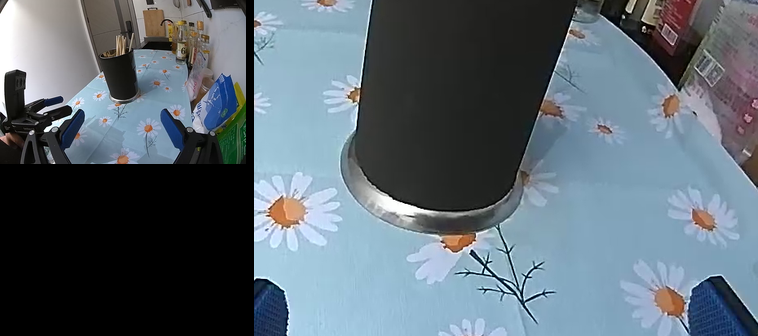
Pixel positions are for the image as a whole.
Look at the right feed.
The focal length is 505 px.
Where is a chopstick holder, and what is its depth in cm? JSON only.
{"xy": [468, 61], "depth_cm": 23.0}
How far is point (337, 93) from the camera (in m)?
0.373
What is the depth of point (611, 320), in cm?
26.1
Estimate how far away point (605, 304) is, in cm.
27.0
